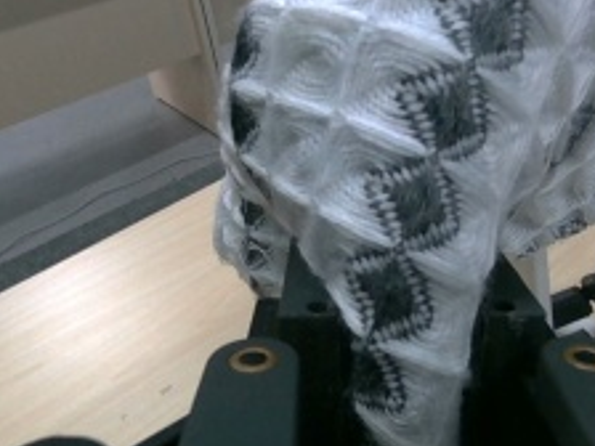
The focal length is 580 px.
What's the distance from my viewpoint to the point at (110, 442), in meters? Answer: 0.392 m.
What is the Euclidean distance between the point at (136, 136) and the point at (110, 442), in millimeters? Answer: 1870 mm.
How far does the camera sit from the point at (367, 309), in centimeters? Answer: 7.8 cm.
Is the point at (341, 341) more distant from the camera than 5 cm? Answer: Yes.
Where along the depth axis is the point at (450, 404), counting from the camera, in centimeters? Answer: 7.8 cm.
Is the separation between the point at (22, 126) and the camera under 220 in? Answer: Yes.
